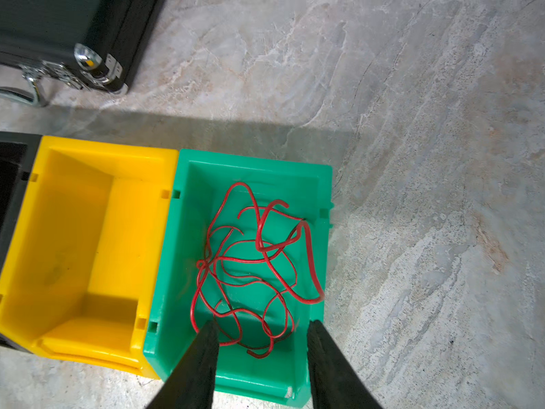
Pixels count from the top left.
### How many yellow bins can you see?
Just one

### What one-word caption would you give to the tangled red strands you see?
Tangle

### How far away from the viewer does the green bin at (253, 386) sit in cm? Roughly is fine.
The camera is 18cm from the green bin at (253, 386).

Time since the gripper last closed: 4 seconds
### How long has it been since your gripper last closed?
It has been 4 seconds since my gripper last closed.

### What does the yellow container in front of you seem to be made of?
It seems to be made of plastic.

